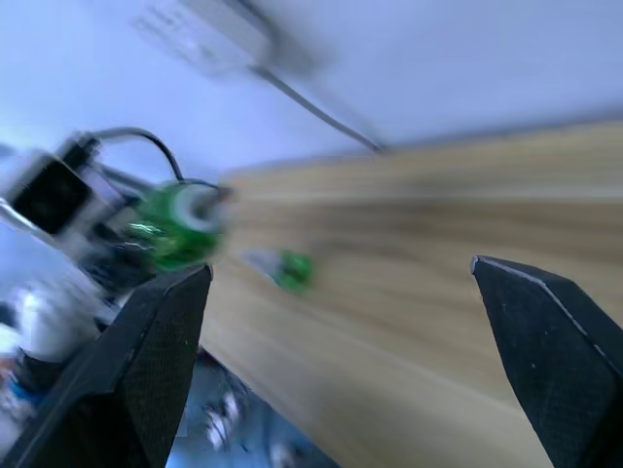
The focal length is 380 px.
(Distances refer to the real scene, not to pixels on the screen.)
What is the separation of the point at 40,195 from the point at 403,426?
31.4 centimetres

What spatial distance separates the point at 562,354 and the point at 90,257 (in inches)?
11.29

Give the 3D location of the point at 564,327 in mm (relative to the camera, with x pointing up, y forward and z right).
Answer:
(-16, 67, 45)

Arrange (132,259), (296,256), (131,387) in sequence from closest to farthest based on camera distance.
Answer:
(131,387), (132,259), (296,256)

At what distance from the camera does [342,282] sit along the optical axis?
1.361 ft

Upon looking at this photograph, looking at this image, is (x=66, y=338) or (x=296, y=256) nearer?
(x=66, y=338)

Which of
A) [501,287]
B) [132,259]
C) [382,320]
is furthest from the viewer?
[382,320]

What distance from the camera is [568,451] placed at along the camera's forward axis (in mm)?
66

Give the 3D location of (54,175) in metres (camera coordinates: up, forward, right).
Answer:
(0.038, 0.232, -0.160)

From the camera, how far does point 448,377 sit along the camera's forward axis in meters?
0.29

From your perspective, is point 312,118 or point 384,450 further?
point 312,118

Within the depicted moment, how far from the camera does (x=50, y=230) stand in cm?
23.9

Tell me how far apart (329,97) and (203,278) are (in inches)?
13.74

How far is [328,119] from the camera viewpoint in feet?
1.46

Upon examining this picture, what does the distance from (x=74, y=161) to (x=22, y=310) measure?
0.16m

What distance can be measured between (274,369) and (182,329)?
401 mm

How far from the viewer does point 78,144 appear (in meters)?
0.24

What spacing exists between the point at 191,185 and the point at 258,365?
28.6 centimetres

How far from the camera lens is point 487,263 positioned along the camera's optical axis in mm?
96

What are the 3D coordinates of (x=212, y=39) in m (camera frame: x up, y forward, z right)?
(0.164, 0.312, -0.084)

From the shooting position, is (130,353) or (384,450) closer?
(130,353)

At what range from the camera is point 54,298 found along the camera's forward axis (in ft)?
1.06

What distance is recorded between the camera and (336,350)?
39.1 centimetres
